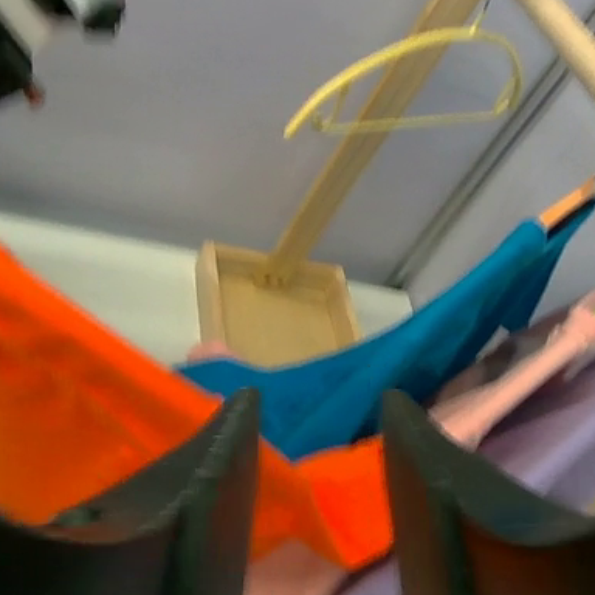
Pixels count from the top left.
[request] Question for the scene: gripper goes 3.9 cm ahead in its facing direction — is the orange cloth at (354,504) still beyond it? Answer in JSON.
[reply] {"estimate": true}
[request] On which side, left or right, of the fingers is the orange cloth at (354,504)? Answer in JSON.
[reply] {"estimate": "right"}
